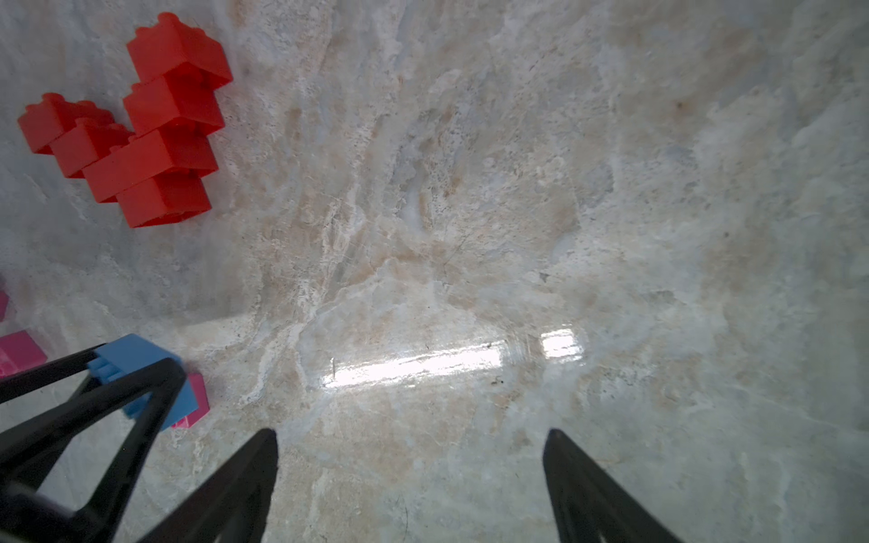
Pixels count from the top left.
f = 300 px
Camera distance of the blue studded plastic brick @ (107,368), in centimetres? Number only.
17.2
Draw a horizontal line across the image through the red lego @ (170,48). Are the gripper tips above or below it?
below
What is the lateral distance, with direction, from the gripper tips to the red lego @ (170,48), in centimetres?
left 12.3
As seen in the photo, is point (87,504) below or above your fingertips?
below
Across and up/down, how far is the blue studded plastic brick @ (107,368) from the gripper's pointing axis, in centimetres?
left 17.6 / down 3.5
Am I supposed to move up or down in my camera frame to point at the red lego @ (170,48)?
up
